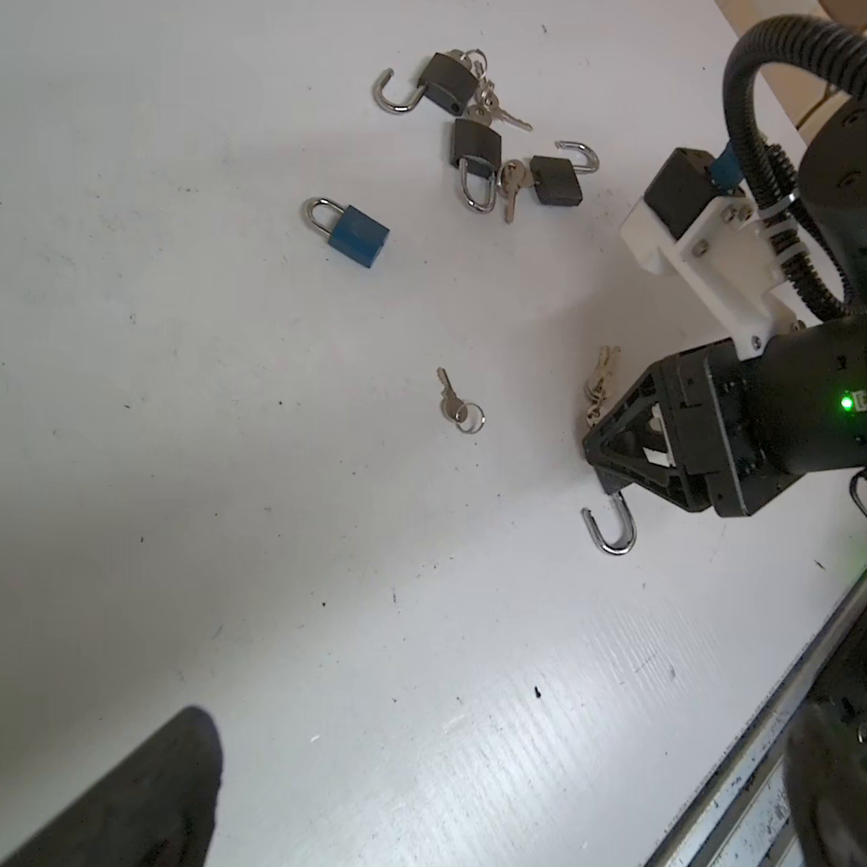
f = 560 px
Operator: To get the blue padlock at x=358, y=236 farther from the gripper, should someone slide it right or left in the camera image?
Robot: Left.
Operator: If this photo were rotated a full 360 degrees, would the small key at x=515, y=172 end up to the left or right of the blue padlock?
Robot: Right.
